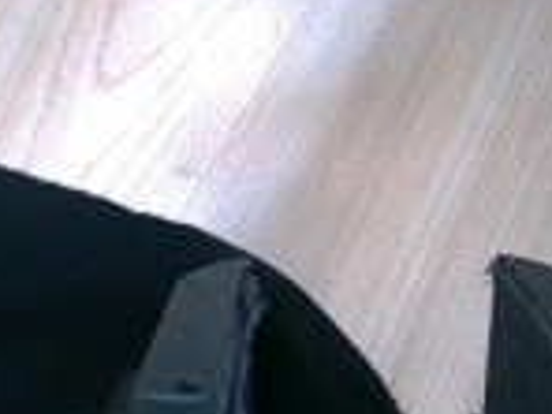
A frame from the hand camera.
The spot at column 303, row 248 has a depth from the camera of 6.6 inches.
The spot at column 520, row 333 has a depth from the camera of 3.7 inches.
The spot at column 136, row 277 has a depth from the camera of 5.2 inches.
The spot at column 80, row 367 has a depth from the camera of 4.7 inches.
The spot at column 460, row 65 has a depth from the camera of 7.2 inches.
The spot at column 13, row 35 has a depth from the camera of 7.2 inches.
